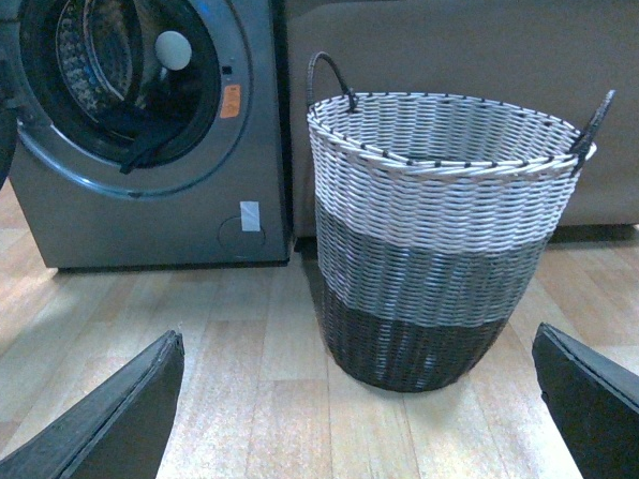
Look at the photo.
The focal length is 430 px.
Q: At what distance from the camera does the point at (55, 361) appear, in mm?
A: about 786 mm
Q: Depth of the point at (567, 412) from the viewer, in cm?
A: about 8.9 cm
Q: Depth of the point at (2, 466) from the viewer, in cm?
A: about 6.1 cm
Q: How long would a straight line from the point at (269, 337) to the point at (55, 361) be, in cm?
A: about 40.4 cm
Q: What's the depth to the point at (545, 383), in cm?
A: about 9.7 cm
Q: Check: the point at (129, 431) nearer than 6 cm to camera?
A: no
